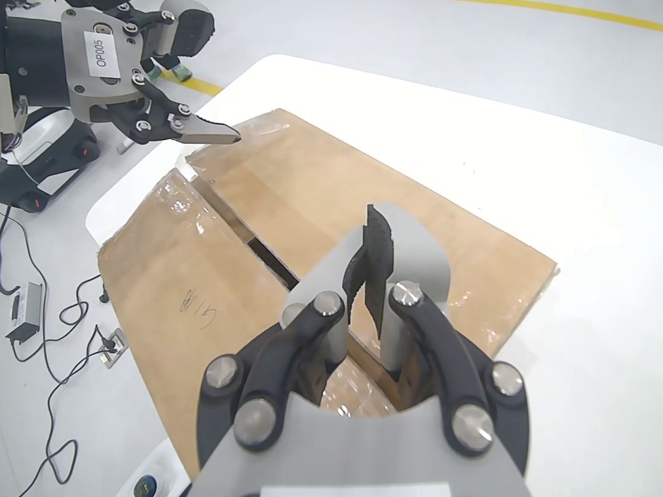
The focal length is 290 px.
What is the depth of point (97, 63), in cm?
18.4
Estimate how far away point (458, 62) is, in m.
1.540
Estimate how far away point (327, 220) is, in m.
0.220
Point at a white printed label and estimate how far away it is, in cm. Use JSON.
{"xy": [101, 56], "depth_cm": 18.6}
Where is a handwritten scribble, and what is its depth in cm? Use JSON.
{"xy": [197, 304], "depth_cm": 20.6}
